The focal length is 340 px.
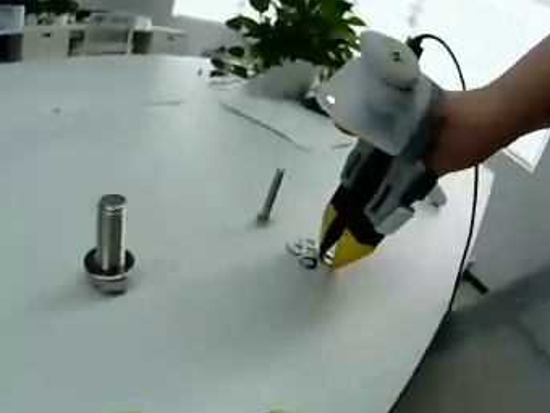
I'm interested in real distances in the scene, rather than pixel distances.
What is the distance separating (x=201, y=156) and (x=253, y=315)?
0.882 feet

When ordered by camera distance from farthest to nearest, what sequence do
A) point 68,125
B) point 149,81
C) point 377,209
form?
point 149,81
point 68,125
point 377,209

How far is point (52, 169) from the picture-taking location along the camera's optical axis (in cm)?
32.1

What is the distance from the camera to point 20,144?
34.6 centimetres

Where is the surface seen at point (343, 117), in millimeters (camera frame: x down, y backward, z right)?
(-61, -227, 48)

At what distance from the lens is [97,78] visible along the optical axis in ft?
2.275

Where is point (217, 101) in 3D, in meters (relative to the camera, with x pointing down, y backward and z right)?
(-0.234, -0.728, -0.117)

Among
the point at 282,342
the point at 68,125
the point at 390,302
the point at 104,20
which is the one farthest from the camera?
the point at 104,20

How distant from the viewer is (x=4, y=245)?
209 millimetres

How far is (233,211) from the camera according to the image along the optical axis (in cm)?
35.6

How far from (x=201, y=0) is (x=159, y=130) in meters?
3.923

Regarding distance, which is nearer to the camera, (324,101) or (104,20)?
(324,101)

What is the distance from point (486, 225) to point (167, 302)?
2386 mm

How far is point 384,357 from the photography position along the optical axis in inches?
9.81

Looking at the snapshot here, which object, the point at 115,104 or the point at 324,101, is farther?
the point at 115,104

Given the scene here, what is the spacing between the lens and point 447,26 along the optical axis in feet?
6.529

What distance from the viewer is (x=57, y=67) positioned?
748 mm

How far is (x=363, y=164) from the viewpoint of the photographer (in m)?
0.301

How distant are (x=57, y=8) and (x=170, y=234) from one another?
10.544ft

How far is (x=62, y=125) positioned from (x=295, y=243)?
0.374 m

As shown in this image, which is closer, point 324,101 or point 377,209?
point 324,101

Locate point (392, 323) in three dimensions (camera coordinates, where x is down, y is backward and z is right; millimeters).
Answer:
(100, -290, 112)

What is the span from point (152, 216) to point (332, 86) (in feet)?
0.642
